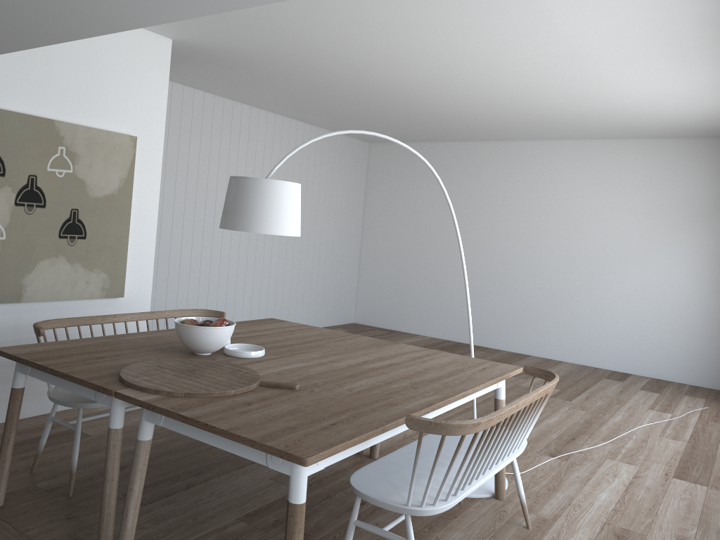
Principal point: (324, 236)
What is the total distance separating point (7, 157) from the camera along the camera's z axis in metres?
3.91

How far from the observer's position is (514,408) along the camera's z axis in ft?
8.10

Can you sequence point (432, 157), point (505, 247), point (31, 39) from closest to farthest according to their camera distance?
point (31, 39) → point (505, 247) → point (432, 157)

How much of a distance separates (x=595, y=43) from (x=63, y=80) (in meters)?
3.63

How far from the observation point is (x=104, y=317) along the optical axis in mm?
3755

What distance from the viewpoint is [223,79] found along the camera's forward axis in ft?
20.4

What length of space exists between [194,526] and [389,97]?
465 centimetres

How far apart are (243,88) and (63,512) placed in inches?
183

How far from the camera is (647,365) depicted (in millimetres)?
7384

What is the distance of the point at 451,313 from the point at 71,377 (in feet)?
22.7

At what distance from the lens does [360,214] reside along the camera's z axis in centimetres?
969

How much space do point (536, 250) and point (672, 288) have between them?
1638 mm

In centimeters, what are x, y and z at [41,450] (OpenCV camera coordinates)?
(-151, 114, 333)

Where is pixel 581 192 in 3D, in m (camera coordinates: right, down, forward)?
(3.27, -0.56, 7.89)

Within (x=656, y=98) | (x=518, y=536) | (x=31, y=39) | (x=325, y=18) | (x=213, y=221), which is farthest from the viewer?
(x=213, y=221)

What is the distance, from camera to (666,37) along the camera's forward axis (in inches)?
157

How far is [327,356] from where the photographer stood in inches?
133

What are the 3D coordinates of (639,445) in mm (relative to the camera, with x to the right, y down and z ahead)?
(2394, 1581, 4707)

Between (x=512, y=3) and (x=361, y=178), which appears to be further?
(x=361, y=178)

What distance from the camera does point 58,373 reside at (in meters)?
2.62

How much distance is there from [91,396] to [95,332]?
211cm

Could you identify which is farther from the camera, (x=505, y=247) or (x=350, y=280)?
(x=350, y=280)

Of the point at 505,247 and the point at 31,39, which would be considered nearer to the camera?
the point at 31,39
